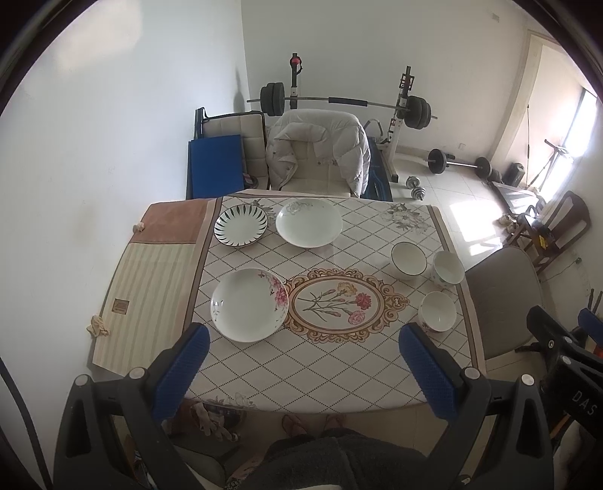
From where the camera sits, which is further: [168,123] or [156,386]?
[168,123]

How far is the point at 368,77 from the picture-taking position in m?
1.586

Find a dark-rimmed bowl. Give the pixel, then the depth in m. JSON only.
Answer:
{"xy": [409, 260], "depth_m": 0.627}

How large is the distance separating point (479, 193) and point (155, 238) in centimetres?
285.0

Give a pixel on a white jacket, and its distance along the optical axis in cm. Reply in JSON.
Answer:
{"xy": [319, 151], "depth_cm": 115.3}

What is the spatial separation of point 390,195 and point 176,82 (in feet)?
5.357

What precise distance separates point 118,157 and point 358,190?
120.2 cm

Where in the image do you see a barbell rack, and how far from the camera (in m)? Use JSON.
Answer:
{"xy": [339, 101], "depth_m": 1.586}

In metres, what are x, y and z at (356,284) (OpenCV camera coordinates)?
(0.144, 0.073, 0.604)

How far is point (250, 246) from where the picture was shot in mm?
675

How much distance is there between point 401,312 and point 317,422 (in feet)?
2.621

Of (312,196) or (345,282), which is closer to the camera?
(345,282)

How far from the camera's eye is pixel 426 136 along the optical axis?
202.8cm

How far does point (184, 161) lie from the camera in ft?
3.362

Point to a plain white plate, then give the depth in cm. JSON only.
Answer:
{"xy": [309, 228], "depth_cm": 71.2}

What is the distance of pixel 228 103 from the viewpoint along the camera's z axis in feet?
4.694

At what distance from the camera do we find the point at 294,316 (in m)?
0.555

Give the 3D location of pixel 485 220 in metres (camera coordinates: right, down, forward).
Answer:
(1.785, -0.356, 1.707)

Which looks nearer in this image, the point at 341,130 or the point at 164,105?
the point at 164,105

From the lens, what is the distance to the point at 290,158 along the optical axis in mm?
1172

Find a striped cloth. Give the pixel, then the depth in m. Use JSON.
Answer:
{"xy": [151, 290], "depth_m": 0.586}

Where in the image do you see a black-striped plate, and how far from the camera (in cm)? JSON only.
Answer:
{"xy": [241, 226], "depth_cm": 72.0}

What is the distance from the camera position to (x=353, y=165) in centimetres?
114.3
